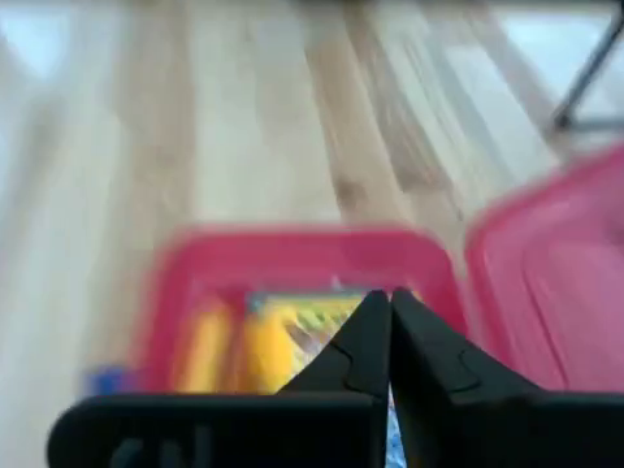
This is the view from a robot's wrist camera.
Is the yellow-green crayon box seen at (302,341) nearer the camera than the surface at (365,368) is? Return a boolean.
false
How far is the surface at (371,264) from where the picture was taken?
It's roughly 24.6 cm from the lens.
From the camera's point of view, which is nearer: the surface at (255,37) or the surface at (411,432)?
The surface at (411,432) is nearer.
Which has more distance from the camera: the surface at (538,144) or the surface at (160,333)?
The surface at (538,144) is further away.
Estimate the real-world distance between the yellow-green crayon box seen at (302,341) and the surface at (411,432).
About 12.4 cm apart.
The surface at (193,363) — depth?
21.0 cm, roughly.
